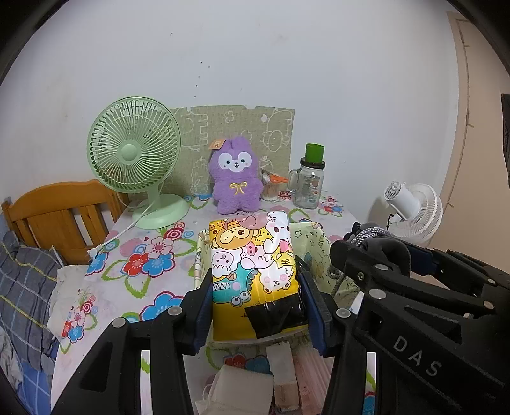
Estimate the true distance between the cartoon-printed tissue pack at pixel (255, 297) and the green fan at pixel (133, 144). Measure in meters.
Roughly 0.364 m.
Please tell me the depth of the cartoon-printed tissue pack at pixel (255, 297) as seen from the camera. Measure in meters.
About 0.095 m.
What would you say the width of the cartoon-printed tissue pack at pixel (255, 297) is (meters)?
About 0.045 m, judging by the image.
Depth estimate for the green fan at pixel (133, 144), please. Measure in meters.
0.299 m.
